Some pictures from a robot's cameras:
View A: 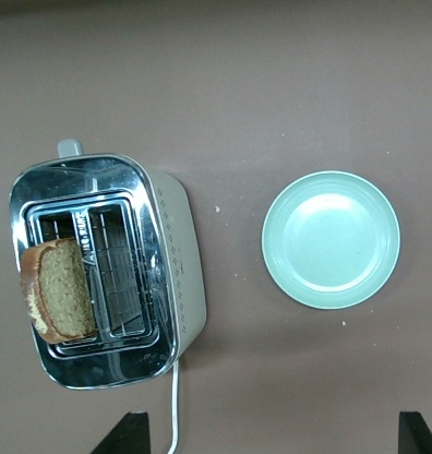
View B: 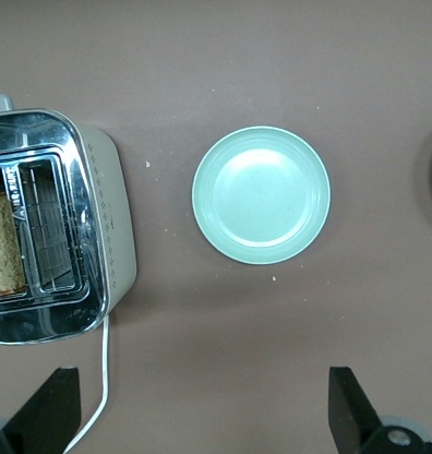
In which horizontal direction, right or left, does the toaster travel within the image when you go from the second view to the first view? right
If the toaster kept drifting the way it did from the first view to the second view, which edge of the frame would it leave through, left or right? left
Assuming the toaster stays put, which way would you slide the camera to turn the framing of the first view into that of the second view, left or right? right
